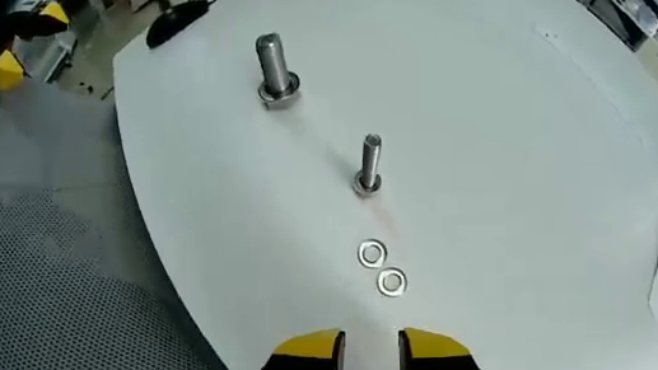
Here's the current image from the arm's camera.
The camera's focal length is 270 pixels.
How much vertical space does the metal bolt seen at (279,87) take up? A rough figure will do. 7 cm
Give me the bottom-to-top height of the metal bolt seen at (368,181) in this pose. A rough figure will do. 6 cm
